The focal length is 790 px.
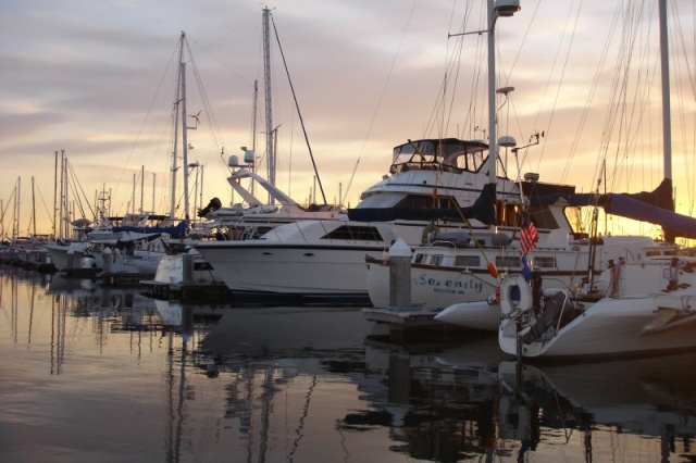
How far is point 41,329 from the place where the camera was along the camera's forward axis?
19953 millimetres

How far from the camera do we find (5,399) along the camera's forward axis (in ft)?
35.7

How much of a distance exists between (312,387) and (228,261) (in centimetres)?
1784

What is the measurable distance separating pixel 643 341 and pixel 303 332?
8.21 metres

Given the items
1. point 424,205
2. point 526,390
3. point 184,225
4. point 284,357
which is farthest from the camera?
point 184,225

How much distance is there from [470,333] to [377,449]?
11368 mm

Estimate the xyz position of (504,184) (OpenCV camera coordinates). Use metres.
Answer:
(6.01, -1.82, 30.52)

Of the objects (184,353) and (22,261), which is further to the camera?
(22,261)

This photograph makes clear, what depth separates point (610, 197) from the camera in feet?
64.3

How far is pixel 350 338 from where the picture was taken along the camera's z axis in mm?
18812

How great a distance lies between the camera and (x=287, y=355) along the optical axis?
51.3ft

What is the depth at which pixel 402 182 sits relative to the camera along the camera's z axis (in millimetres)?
30500

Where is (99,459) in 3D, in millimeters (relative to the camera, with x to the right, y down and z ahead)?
(-2522, 2312, 8039)

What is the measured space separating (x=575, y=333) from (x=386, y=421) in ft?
19.5

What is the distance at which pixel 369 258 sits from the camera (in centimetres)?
2261

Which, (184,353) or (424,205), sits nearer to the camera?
(184,353)

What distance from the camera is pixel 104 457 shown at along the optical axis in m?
8.12

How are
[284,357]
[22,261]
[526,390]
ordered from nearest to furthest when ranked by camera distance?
[526,390] → [284,357] → [22,261]

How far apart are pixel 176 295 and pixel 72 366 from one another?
61.5 feet

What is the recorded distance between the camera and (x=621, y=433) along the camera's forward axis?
9.62 meters

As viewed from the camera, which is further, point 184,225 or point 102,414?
point 184,225

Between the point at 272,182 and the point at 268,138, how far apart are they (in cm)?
247

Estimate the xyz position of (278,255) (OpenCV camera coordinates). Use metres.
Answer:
(-2.53, 0.89, 28.97)
